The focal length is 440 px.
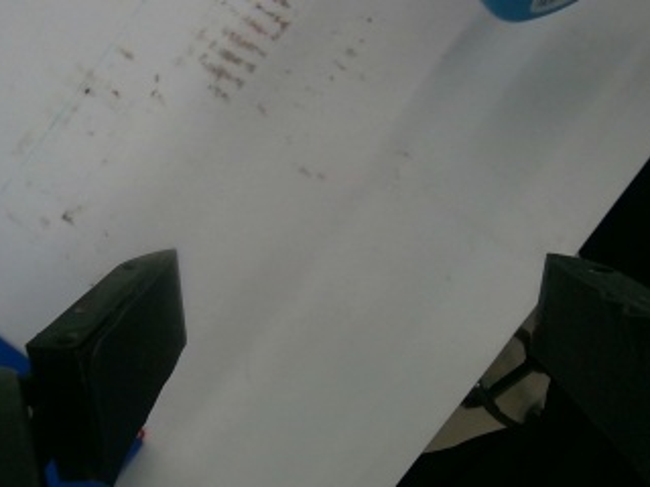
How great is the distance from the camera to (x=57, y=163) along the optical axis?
257 millimetres

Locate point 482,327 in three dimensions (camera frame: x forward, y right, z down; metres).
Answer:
(0.273, 0.096, 0.052)

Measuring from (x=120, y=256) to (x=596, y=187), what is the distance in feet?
0.961

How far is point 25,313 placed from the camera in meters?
0.259

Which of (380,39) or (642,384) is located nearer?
(642,384)

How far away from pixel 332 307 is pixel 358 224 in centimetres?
5.3

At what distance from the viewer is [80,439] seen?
0.066 metres

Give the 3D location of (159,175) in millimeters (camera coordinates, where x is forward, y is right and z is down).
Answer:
(260, -99, -41)

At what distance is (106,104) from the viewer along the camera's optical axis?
25.7cm

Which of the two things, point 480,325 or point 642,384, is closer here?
point 642,384

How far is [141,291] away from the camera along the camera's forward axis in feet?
0.264

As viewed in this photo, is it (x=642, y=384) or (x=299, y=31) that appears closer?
(x=642, y=384)

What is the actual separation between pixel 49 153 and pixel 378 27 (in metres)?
0.210

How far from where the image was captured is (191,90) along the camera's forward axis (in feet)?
0.852

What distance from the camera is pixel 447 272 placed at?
0.271 meters

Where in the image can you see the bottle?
[531,7]

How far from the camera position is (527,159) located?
0.272m

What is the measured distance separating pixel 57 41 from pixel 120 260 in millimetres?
135
